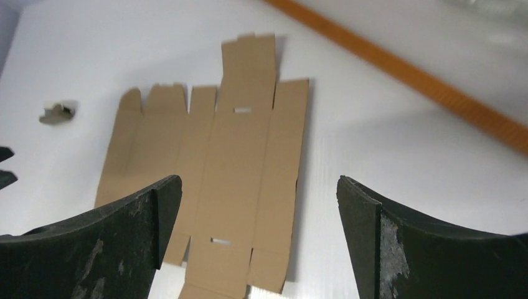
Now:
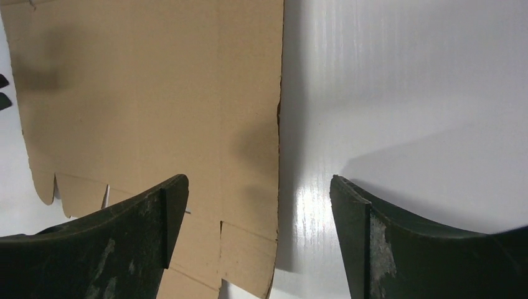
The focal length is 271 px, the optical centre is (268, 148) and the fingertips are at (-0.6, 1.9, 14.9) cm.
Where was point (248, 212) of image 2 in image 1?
[271, 239]
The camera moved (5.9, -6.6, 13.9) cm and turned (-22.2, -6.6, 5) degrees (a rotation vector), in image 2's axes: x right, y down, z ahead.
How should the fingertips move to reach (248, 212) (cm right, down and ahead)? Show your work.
Match in image 1: (271, 239)
Lens distortion: small
With the camera's turn undone = (271, 239) rotated by (22.2, 6.6, -5) degrees = (305, 129)
Parallax in y = 129 - 212 = -83 px
Pixels from centre = 129 - 148 = -19 px
Depth = (focal length * move down - pixels from centre * move ahead) / parallax = (271 * (-6.6) - (-19) * 13.9) / (-83) = (-1788.6 - (-264.1)) / (-83) = -1524.5 / (-83) = 18.4 cm
Right of the camera = (x - centre x) * depth / focal length = (248 - 268) * 18.4 / 271 = -1.4 cm
Down from the camera = (y - centre y) * depth / focal length = (212 - 148) * 18.4 / 271 = 4.3 cm
From the fingertips = (right, down, depth) - fingertips = (-1.4, 4.3, 18.4) - (-0.6, 1.9, 14.9) = (-0.8, 2.4, 3.5) cm
Between the fingers? no
